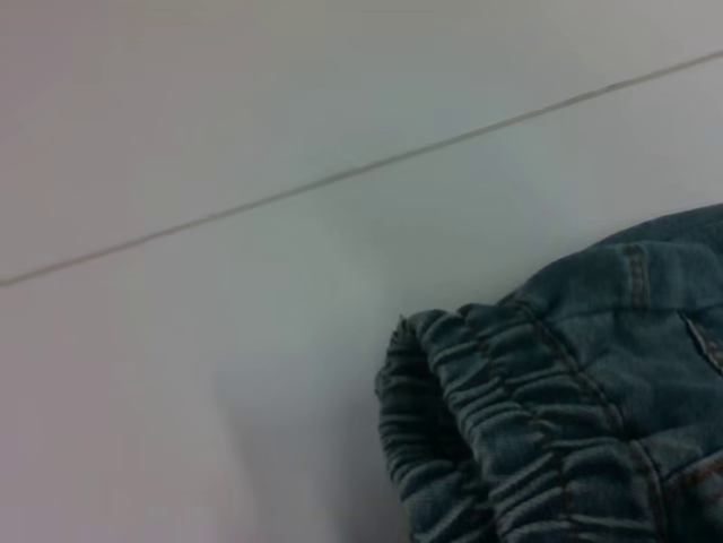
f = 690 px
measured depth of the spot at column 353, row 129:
38.1 centimetres.
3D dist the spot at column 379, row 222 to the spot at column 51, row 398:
16.3 centimetres.
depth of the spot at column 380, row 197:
34.7 centimetres.
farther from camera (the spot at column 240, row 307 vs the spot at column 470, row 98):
The spot at column 470, row 98.
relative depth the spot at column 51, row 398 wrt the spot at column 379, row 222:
-6.3 centimetres.
